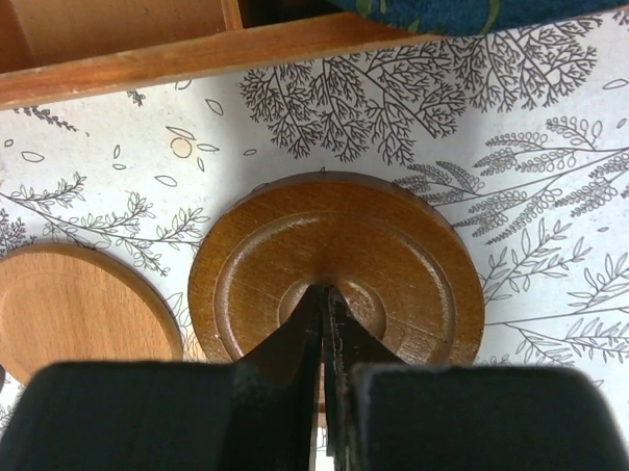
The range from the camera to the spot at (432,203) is 138 mm.
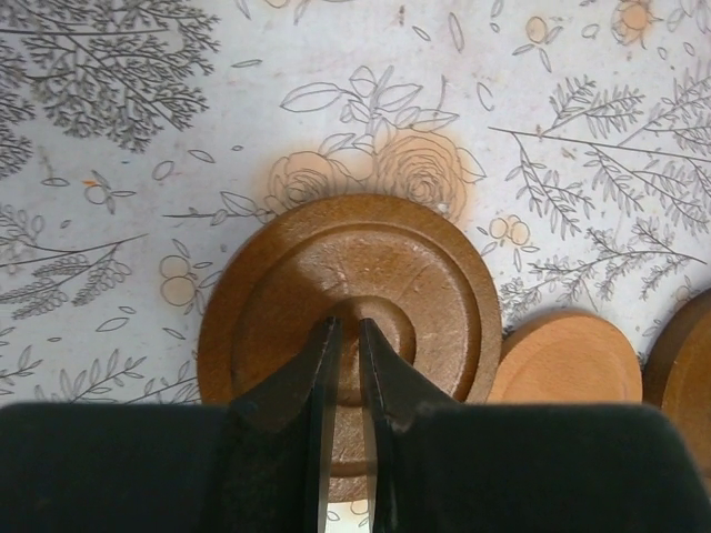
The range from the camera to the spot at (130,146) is 127 mm.
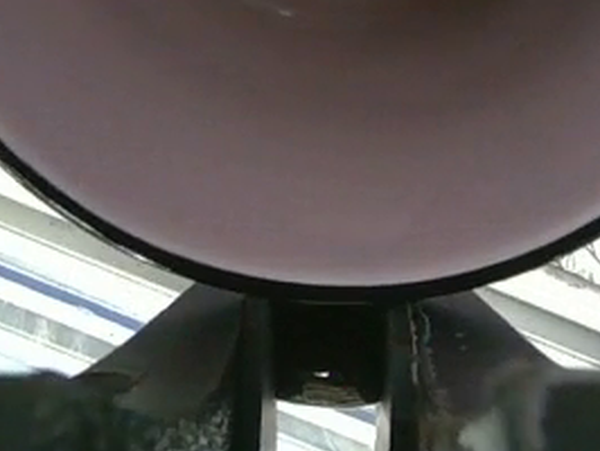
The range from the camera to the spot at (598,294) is 204 mm.
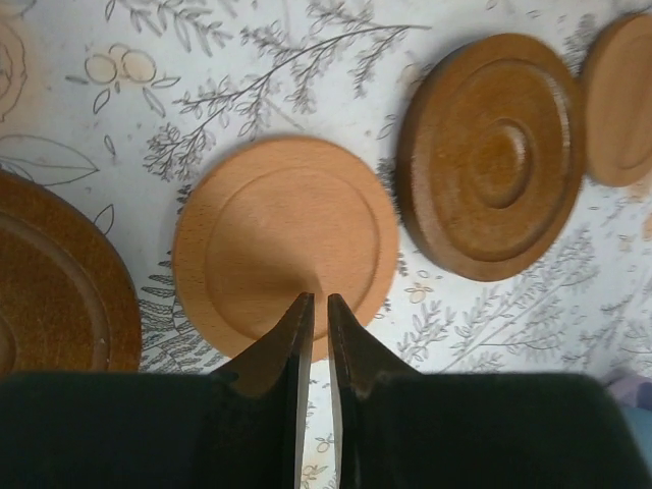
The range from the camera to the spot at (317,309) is 159 mm.
